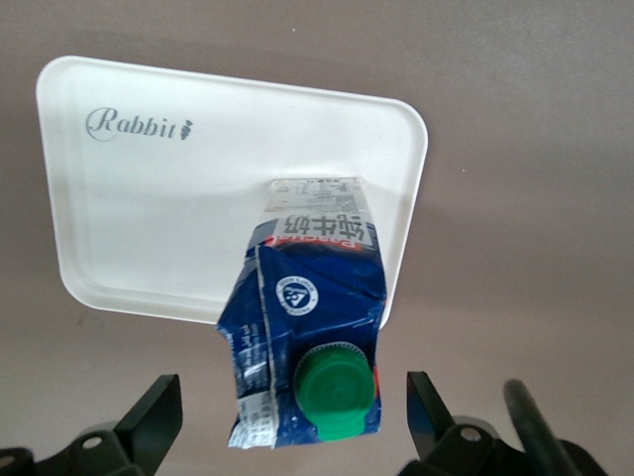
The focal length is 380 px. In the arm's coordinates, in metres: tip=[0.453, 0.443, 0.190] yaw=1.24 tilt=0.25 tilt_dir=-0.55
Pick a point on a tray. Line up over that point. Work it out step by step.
Tray: pixel (149, 198)
Spot straight below the gripper: (294, 379)
Error right in the image ≈ -0.142 m
Error up in the image ≈ 0.033 m
Image right, in the arm's axes = (cos(yaw), sin(yaw)) = (cos(1.24), sin(1.24)) = (0.325, 0.946)
Image up, in the arm's axes = (-sin(yaw), cos(yaw)) = (-0.946, 0.325)
Move = error right × image right + error up × image up = -0.142 × (0.325, 0.946) + 0.033 × (-0.946, 0.325) = (-0.077, -0.124) m
Target = tip + move = (0.453, 0.443) + (-0.077, -0.124) = (0.376, 0.319) m
Length of the move = √((-0.077)² + (-0.124)²) = 0.146 m
Lined up to begin with (within 0.02 m)? 0.146 ≥ 0.02, so no
